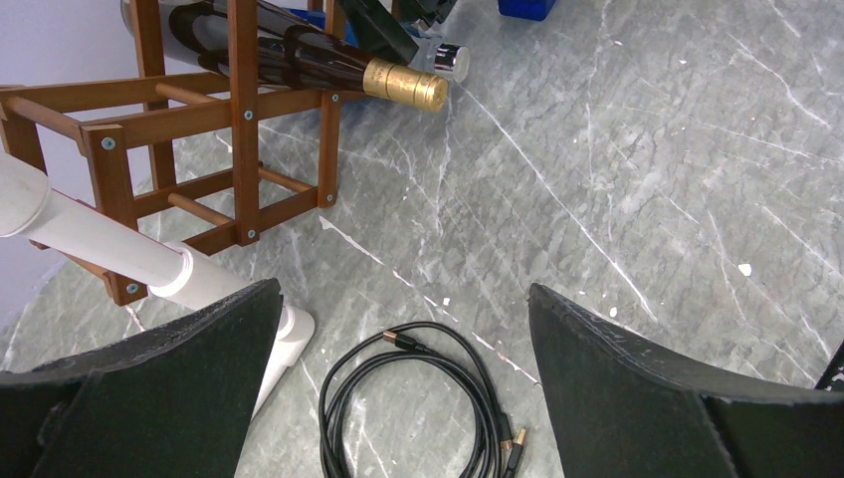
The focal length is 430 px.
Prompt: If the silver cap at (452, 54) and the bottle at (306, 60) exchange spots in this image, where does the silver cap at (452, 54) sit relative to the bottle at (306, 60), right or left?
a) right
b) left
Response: b)

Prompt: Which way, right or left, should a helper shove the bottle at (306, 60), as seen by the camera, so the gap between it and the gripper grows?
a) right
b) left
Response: b)

